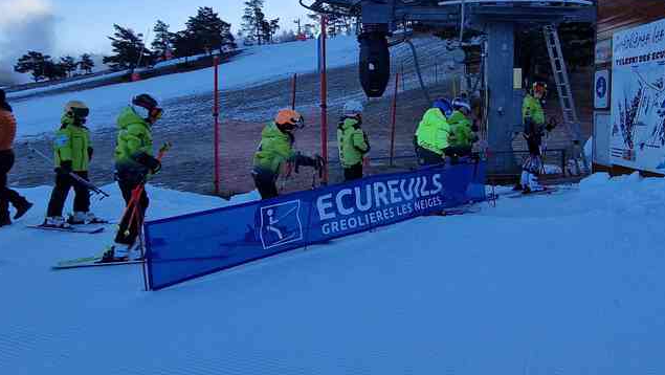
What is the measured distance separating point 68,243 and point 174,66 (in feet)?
160

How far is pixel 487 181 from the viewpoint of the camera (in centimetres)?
1137

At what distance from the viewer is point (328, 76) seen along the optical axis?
121 ft

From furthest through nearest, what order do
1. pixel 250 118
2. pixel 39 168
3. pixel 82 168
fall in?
pixel 250 118 > pixel 39 168 > pixel 82 168

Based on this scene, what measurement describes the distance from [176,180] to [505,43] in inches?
323

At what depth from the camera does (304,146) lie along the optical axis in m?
18.8

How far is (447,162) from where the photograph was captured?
855 cm

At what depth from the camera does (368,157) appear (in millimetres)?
15975

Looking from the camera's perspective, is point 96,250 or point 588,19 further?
point 588,19

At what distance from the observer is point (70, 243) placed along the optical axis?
6890 mm

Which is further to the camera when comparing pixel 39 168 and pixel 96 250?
pixel 39 168

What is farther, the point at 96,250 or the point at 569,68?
the point at 569,68

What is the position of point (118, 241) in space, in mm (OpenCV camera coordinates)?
(-2226, 546, 5874)

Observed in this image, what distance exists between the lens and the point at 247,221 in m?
5.45

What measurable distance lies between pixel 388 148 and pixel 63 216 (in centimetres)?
1207

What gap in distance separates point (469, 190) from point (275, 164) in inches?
121

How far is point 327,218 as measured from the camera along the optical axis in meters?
6.29

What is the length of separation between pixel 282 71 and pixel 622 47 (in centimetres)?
3209

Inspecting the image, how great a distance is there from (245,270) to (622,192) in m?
6.22

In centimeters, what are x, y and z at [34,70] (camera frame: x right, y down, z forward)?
(-3365, -1340, 6238)

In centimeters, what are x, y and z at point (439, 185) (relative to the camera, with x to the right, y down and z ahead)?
(158, -3, 780)

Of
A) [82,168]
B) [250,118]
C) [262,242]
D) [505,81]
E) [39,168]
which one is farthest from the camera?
[250,118]

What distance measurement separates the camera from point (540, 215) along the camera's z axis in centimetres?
737
